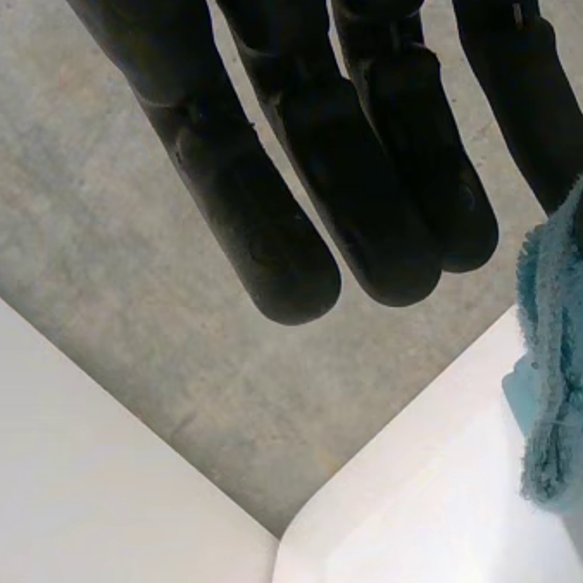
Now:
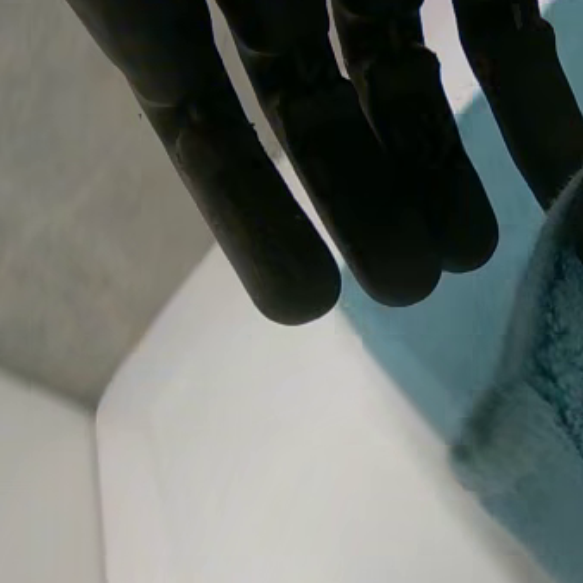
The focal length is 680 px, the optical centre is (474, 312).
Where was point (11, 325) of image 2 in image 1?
[230, 434]
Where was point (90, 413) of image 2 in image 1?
[278, 534]
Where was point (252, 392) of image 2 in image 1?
[434, 568]
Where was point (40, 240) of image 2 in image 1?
[274, 359]
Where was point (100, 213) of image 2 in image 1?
[331, 341]
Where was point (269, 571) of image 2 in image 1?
out of view
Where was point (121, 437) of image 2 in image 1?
[296, 574]
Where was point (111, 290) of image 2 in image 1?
[323, 417]
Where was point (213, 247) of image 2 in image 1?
[426, 390]
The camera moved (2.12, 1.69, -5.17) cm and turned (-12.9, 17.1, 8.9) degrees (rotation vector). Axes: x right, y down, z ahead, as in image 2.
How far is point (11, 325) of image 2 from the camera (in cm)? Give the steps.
Same point in image 1: (230, 434)
Lens distortion: too large to triangulate
Depth by eye ≈ 61.2 cm
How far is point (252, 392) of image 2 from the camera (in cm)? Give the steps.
Same point in image 1: (434, 568)
Lens distortion: small
Without the rotation = (434, 568) rotated by (12.9, -17.1, -8.9) degrees = (259, 432)
Parallax in y = 432 - 392 = 40 px
Pixels from centre = 432 - 312 = 120 px
Depth = (focal length · move down - pixels from centre · move ahead) / parallax = (680 · 1.69 - 120 · (-5.17)) / 40 = (1149.2 - (-620.4)) / 40 = 1769.6 / 40 = 44.2 cm
